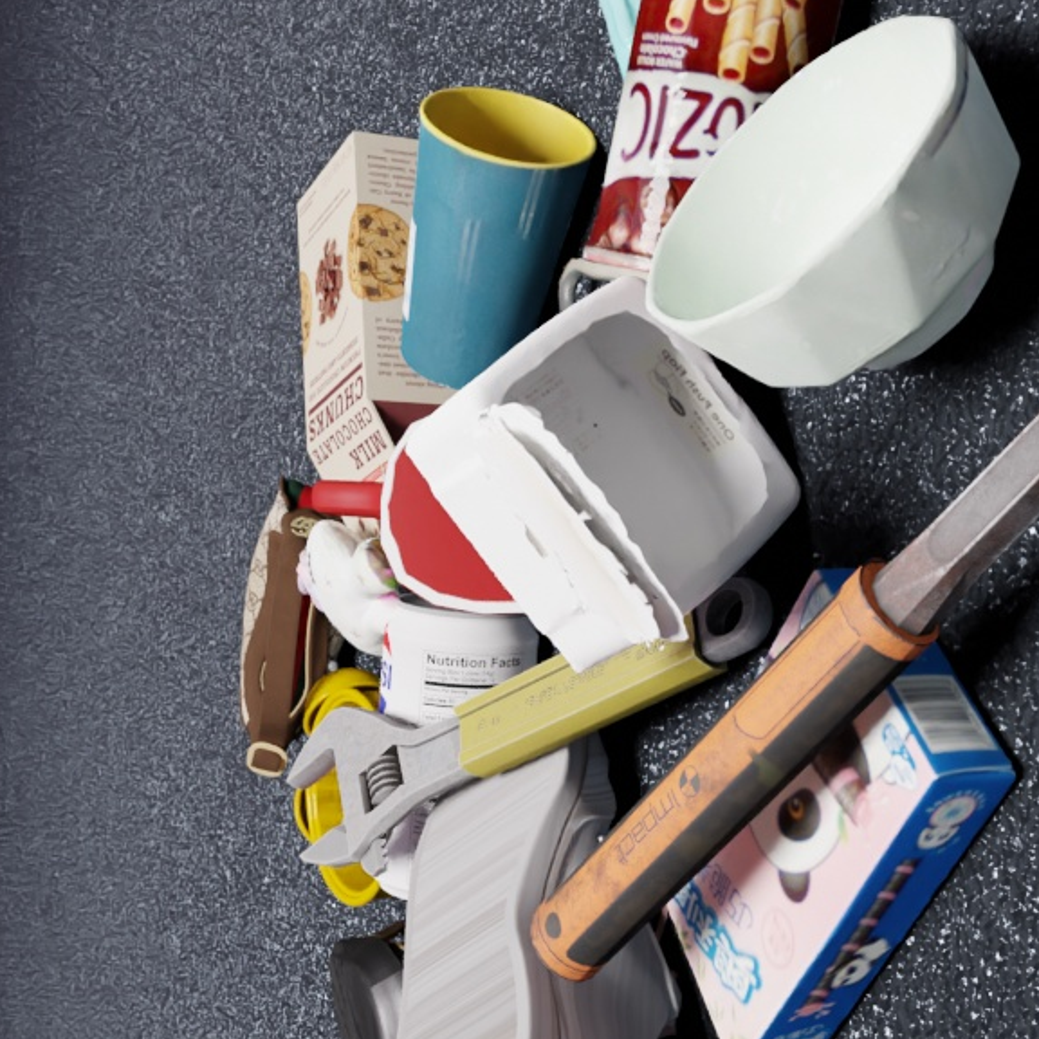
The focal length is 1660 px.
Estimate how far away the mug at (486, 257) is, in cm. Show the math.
Edge pixels: (482, 88), (459, 389)
Actual size ≈ 13.7 cm
Size in pixels = √((482 − 459)² + (389 − 88)²) = 302 px
Distance from the camera = focal length × actual size ÷ size in pixels = 1660 × 13.7 ÷ 302 = 75.3 cm
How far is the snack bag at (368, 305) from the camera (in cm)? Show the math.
Edge pixels: (360, 131), (376, 478)
Actual size ≈ 17.7 cm
Size in pixels = √((376 − 360)² + (478 − 131)²) = 347 px
Distance from the camera = focal length × actual size ÷ size in pixels = 1660 × 17.7 ÷ 347 = 84.7 cm
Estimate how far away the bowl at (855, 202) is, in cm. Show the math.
Edge pixels: (959, 30), (664, 325)
Actual size ≈ 12.2 cm
Size in pixels = √((959 − 664)² + (325 − 30)²) = 417 px
Distance from the camera = focal length × actual size ÷ size in pixels = 1660 × 12.2 ÷ 417 = 48.6 cm
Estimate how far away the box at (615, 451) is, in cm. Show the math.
Edge pixels: (415, 594), (714, 361)
Actual size ≈ 12.0 cm
Size in pixels = √((714 − 415)² + (594 − 361)²) = 379 px
Distance from the camera = focal length × actual size ÷ size in pixels = 1660 × 12.0 ÷ 379 = 52.6 cm
